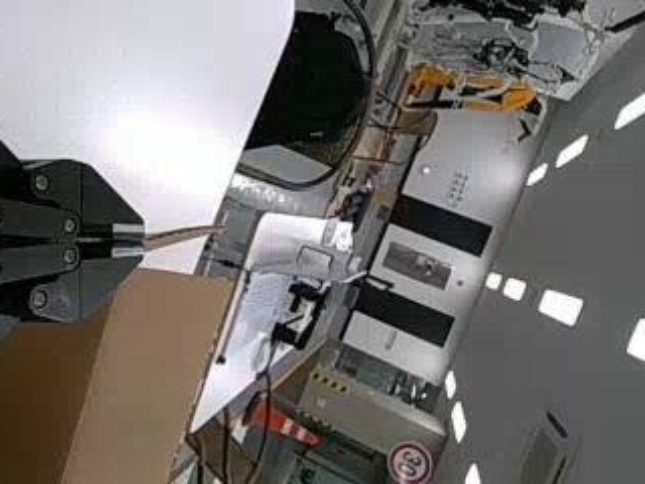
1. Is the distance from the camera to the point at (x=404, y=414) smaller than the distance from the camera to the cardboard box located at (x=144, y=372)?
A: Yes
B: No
B
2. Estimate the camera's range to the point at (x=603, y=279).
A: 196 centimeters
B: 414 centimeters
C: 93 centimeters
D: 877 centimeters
B
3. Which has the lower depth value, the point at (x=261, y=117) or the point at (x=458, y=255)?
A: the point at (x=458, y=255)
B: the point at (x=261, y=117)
B
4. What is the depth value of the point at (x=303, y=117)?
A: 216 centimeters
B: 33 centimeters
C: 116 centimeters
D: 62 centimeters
C
